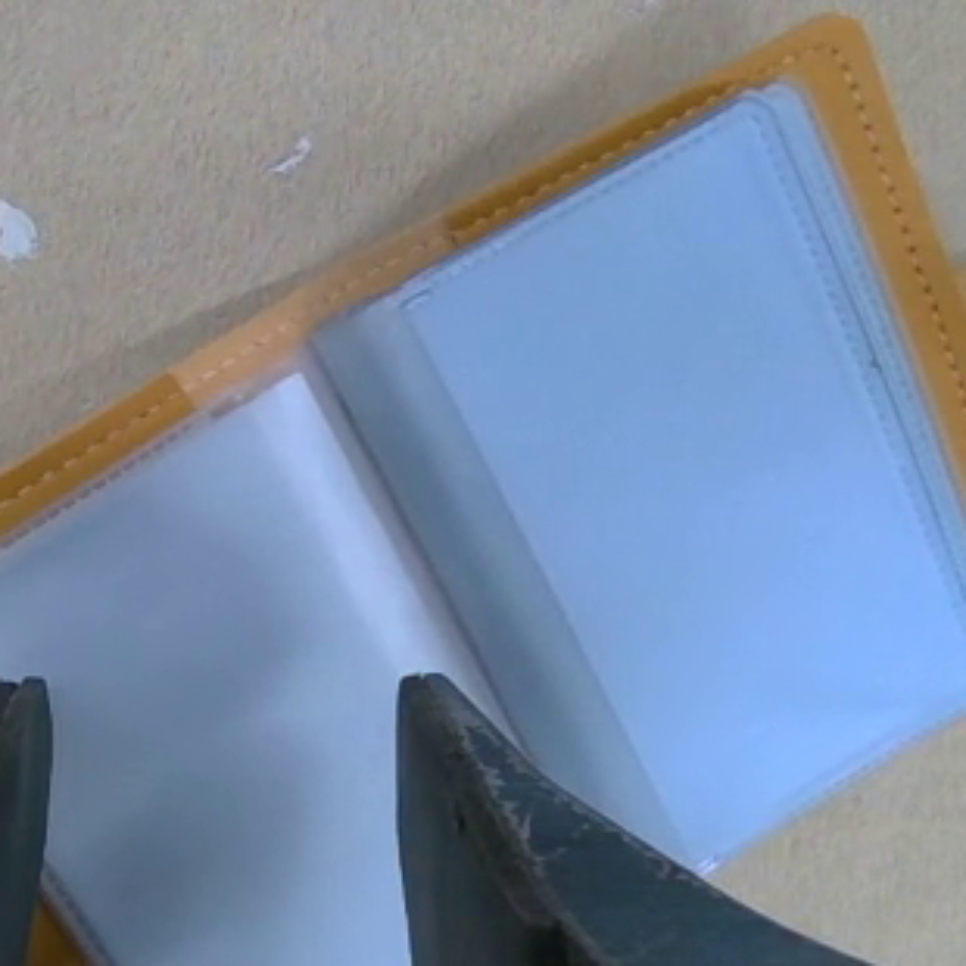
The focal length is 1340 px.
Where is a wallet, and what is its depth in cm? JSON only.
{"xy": [584, 465], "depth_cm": 16.9}
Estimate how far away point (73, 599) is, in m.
0.159
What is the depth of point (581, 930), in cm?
7.8
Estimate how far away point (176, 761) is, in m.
0.165
